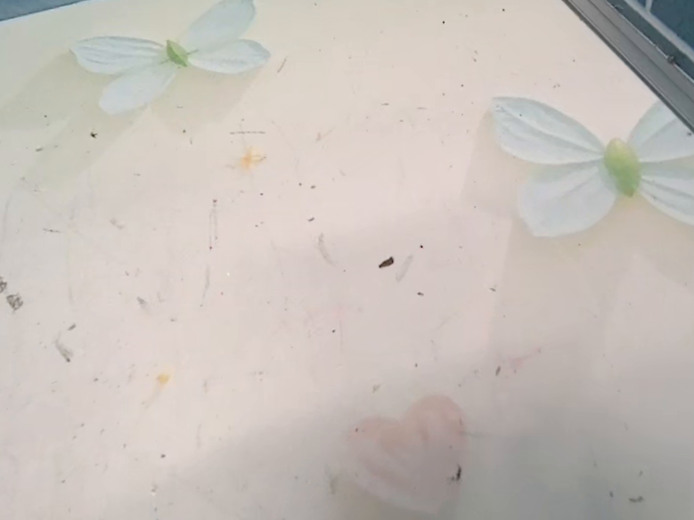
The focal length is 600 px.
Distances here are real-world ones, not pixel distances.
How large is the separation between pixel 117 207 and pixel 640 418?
0.720 ft

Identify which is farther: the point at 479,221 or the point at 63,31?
the point at 63,31

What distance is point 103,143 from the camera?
0.992 feet

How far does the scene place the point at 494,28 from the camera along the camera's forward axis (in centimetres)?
31.0

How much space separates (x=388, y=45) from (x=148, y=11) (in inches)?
6.36

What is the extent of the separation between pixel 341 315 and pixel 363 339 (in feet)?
0.042

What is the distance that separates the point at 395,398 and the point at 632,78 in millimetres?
185

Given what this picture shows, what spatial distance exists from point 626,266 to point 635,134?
0.229 ft

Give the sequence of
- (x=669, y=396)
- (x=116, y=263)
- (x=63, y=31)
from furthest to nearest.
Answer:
1. (x=63, y=31)
2. (x=116, y=263)
3. (x=669, y=396)

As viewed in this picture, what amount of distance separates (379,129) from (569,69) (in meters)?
0.098

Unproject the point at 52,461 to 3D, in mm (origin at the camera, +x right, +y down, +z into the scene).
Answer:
(-89, 58, 203)

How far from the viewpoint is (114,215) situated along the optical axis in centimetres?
26.9

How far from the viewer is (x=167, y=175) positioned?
28.0 centimetres

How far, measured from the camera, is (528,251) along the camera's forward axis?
217 millimetres

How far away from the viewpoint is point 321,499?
0.178 meters

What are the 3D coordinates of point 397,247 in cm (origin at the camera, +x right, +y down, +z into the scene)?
(2.1, -0.4, 23.0)

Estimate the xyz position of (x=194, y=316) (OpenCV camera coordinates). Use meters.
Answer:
(-0.053, 0.019, 0.227)

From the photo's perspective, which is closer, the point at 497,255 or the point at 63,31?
the point at 497,255

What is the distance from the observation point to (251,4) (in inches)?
14.44

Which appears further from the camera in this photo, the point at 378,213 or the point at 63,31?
the point at 63,31

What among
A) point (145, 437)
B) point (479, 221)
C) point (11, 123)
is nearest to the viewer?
point (145, 437)

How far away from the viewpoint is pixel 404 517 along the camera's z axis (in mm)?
170

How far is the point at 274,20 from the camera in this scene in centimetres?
35.1
